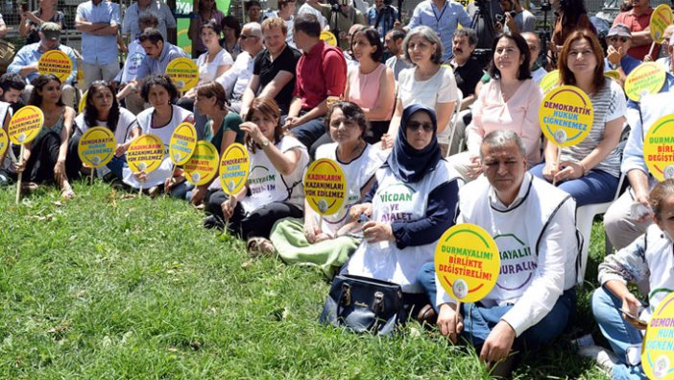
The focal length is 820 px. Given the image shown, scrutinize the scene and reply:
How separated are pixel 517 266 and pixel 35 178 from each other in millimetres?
5183

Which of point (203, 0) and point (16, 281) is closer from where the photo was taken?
point (16, 281)

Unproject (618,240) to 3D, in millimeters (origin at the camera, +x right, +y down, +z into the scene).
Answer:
(1578, 280, 4578)

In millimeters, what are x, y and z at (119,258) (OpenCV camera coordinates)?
(-1502, 471, 5645)

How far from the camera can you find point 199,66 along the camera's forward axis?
938cm

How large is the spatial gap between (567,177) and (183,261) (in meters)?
2.59

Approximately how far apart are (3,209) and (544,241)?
15.4ft

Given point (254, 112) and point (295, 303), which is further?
point (254, 112)

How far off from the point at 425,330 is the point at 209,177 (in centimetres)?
308

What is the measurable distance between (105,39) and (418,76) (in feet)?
18.2

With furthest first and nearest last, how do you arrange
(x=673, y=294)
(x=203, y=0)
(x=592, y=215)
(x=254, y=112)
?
(x=203, y=0) > (x=254, y=112) > (x=592, y=215) > (x=673, y=294)

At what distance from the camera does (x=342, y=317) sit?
173 inches

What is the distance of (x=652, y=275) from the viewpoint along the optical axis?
3.62 metres

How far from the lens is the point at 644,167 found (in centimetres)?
459

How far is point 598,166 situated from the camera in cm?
508

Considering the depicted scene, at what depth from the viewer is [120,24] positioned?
36.6 ft

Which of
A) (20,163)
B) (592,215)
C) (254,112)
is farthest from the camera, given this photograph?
(20,163)

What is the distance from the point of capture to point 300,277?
17.1ft

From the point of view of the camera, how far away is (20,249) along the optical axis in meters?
5.76

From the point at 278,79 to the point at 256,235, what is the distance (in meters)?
2.19

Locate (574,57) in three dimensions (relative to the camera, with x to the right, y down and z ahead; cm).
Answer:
(147, -82, 506)

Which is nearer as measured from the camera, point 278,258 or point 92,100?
point 278,258

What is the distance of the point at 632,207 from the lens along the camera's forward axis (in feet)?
14.4
